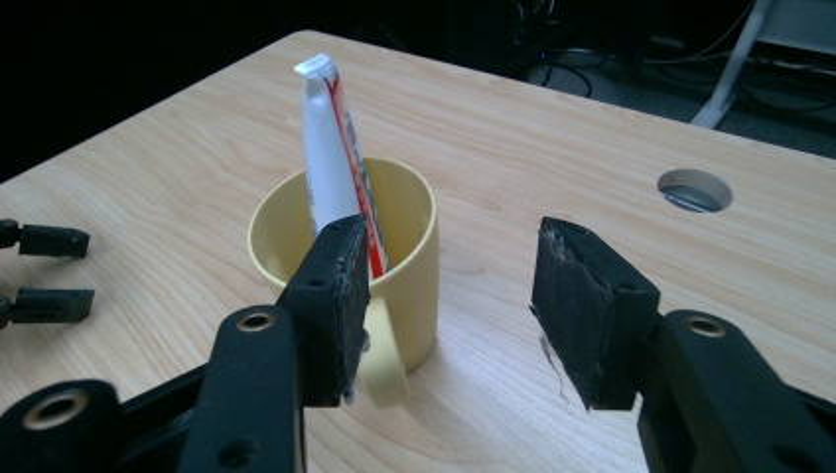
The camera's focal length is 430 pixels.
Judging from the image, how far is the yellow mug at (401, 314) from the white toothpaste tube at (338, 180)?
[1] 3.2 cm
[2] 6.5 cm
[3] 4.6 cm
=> 2
